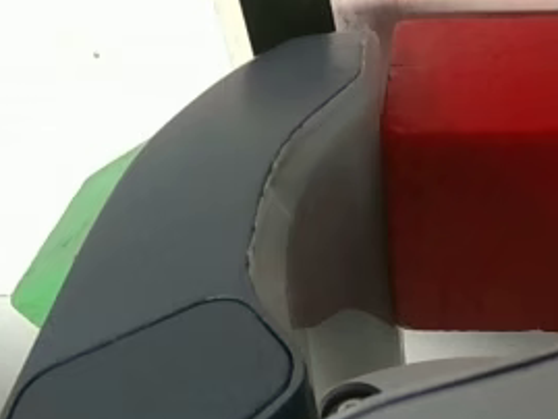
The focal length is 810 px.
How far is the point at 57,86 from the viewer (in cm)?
18.2

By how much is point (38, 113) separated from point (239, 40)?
53mm

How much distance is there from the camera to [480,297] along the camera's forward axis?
0.421ft

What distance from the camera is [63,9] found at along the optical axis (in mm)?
169

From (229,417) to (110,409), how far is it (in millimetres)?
10

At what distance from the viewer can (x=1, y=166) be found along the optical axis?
201 millimetres

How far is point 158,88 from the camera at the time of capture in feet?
0.581

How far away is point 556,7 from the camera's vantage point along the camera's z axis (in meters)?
0.146

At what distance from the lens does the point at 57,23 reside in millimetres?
171

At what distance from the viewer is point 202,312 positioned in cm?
7.8

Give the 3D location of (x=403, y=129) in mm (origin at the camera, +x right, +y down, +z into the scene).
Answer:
(18, -12, 117)

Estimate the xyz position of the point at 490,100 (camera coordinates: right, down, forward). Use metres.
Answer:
(0.032, -0.017, 0.121)

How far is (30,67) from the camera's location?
0.180 meters

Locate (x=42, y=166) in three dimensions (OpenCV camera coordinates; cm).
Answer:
(-5.5, -1.0, 19.8)
